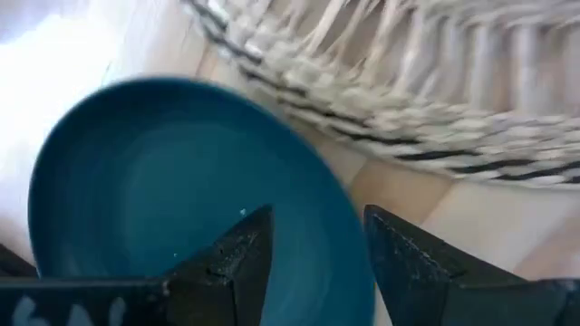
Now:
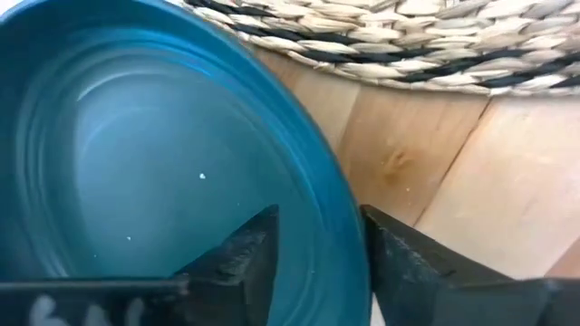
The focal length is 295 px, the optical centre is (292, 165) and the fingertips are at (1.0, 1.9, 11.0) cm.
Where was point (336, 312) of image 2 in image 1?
[343, 324]
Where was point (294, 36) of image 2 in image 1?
[323, 116]
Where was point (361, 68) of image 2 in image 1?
[370, 145]
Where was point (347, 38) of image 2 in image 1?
[362, 124]
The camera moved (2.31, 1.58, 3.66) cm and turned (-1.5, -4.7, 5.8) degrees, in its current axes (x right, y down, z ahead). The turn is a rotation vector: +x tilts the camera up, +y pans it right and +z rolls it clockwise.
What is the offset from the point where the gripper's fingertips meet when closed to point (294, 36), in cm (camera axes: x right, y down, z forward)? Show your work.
Same point in image 1: (323, 116)
Lens distortion: small
With the camera's turn undone = (323, 116) rotated by (1.5, 4.7, -5.8) degrees = (342, 103)
Shift in y = 103 - 36 = 67 px
Pixels from centre = 103 - 165 = -62 px
Depth = (focal length * move down - pixels from centre * move ahead) / shift = (295 * 1.58 - (-62) * 3.66) / 67 = (466.1 - (-226.92)) / 67 = 693.02 / 67 = 10.3 cm
Right of the camera = (x - centre x) * depth / focal length = (294 - 292) * 10.3 / 295 = 0.1 cm
Down from the camera = (y - centre y) * depth / focal length = (36 - 165) * 10.3 / 295 = -4.5 cm
From the fingertips = (right, down, depth) - fingertips = (0.1, -4.5, 10.3) - (1.0, 1.9, 11.0) = (-0.9, -6.4, -0.7) cm
Would the fingertips close on that exact spot? no
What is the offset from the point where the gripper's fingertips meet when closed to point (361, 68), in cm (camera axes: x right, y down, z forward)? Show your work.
Same point in image 1: (370, 145)
Lens distortion: small
With the camera's turn undone = (370, 145) rotated by (1.5, 4.7, -5.8) degrees = (394, 127)
Shift in y = 127 - 68 = 59 px
Pixels from centre = 127 - 165 = -38 px
Depth = (focal length * move down - pixels from centre * move ahead) / shift = (295 * 1.58 - (-38) * 3.66) / 59 = (466.1 - (-139.08)) / 59 = 605.18 / 59 = 10.3 cm
Right of the camera = (x - centre x) * depth / focal length = (361 - 292) * 10.3 / 295 = 2.4 cm
Down from the camera = (y - centre y) * depth / focal length = (68 - 165) * 10.3 / 295 = -3.4 cm
From the fingertips = (right, down, depth) - fingertips = (2.4, -3.4, 10.3) - (1.0, 1.9, 11.0) = (1.4, -5.3, -0.7) cm
Would the fingertips close on that exact spot? no
